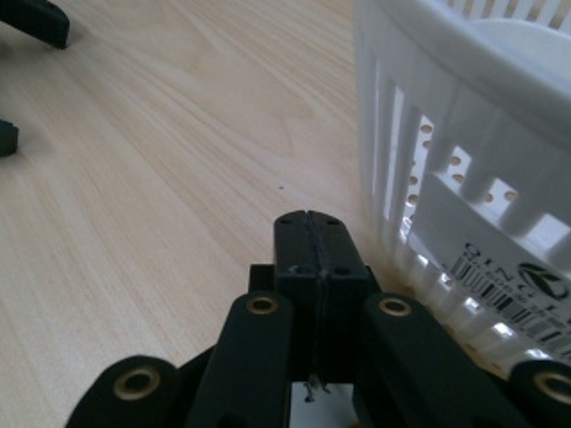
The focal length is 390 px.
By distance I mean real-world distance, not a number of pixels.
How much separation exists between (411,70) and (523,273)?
1.53 inches

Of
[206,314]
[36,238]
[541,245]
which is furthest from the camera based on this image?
[36,238]

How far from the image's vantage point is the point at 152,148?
183 millimetres

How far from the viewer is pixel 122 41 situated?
22.7 cm

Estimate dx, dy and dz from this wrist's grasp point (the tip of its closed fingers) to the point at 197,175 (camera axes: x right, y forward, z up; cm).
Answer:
(-4.3, 5.9, 2.4)

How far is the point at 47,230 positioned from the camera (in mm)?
168

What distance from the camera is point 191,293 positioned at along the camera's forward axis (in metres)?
0.15

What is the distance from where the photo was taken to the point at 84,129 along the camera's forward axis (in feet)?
0.64

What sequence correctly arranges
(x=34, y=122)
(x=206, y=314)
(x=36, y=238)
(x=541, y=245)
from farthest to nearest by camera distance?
(x=34, y=122), (x=36, y=238), (x=206, y=314), (x=541, y=245)

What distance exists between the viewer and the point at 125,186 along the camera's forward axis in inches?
6.86

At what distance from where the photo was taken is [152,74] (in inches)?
8.23

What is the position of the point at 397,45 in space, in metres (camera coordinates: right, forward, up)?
(0.018, 0.062, 0.027)

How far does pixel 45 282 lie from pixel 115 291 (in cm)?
3.3

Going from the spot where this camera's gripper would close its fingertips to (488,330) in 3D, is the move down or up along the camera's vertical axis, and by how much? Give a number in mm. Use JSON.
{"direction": "down", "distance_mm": 21}

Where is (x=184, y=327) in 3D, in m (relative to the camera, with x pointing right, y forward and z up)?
(-0.037, 0.140, -0.041)

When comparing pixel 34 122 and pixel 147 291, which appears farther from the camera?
pixel 34 122

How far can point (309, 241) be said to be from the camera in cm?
8.9

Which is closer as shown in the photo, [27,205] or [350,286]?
[350,286]

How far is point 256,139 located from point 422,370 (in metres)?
0.14

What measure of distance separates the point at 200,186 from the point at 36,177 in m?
0.09

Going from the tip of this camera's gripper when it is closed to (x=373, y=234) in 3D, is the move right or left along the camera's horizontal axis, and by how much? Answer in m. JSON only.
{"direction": "right", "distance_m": 0.030}

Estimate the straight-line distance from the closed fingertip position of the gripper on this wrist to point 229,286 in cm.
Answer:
4.6

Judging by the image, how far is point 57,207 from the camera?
17.3cm

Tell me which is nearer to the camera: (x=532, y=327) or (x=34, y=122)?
(x=532, y=327)

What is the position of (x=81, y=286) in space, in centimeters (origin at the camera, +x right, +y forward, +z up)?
(-8.3, 15.3, -2.9)

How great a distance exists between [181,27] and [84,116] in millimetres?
78
